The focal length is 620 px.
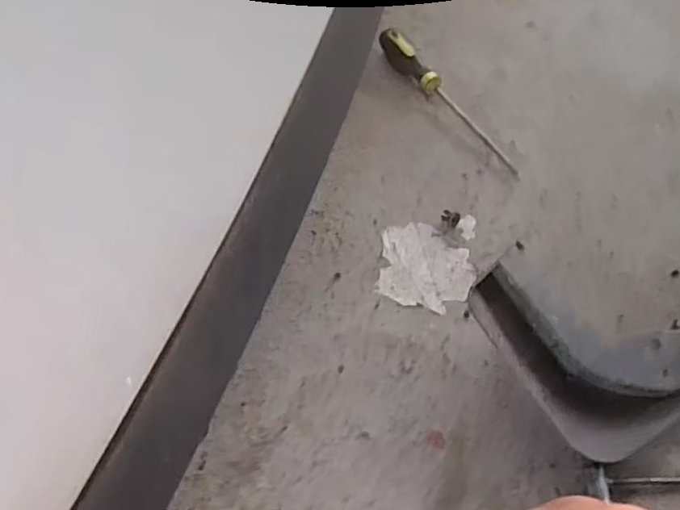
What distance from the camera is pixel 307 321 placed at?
0.631 m

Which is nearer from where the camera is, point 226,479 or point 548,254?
point 226,479

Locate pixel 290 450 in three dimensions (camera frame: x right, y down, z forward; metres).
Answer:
(-0.046, 0.182, 0.578)

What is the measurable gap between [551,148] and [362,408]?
1.210 feet

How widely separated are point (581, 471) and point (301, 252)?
34.0cm

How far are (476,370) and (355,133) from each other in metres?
0.318

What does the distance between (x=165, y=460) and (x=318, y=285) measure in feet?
1.590

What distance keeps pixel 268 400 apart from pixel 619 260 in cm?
39.1

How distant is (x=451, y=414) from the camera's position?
0.588 m

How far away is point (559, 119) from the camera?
2.409 feet

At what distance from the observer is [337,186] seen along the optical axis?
711mm

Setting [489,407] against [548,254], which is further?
[548,254]

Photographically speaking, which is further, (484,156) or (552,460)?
(484,156)

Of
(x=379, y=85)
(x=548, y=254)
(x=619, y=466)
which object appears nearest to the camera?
(x=619, y=466)

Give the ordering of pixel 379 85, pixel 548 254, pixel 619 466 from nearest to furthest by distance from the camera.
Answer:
pixel 619 466
pixel 548 254
pixel 379 85

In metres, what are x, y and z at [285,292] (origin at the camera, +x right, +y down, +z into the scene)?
(-0.056, 0.039, 0.642)

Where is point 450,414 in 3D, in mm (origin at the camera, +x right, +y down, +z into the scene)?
(104, 151, 588)

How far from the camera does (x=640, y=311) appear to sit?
2.070ft

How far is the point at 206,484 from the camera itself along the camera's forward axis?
56.1 centimetres

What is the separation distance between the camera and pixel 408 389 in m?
0.602

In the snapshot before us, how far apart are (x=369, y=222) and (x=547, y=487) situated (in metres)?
0.315

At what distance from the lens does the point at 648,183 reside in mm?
699

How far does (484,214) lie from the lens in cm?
68.7
